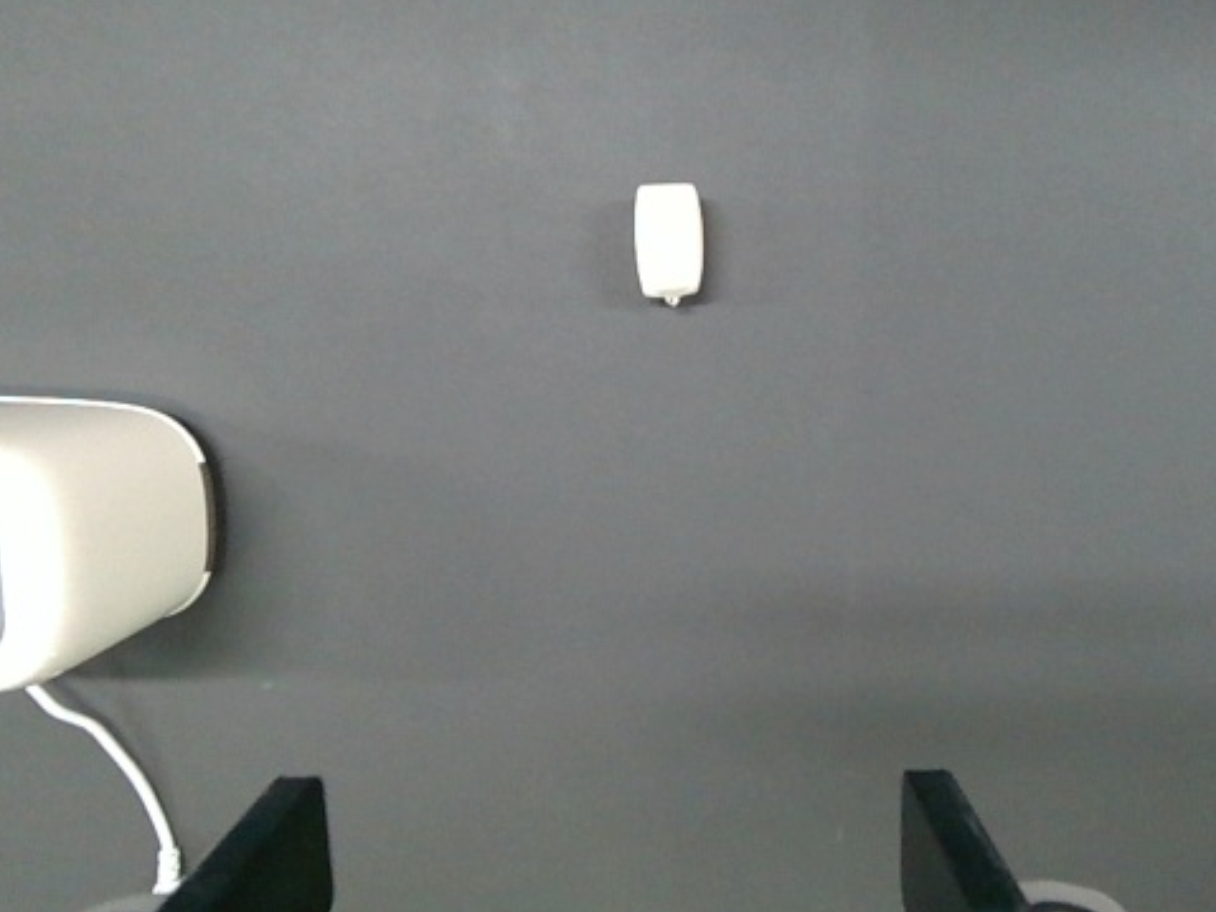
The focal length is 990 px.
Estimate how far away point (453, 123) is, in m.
0.584
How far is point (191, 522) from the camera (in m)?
0.590
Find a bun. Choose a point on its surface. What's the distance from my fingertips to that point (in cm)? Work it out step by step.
Where the fingertips would meet: at (618, 837), depth ≈ 16.4 cm
Bun: at (666, 242), depth ≈ 55.6 cm
Ahead = object depth - fingertip depth = 55.6 - 16.4 = 39.2 cm
Right of the fingertips ≈ 0.2 cm
Down from the fingertips ≈ -18.8 cm
Straight-line distance = √(ahead² + right² + down²) = √(39.2² + 0.2² + (-18.8)²) = 43.5 cm
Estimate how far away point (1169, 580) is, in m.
0.617
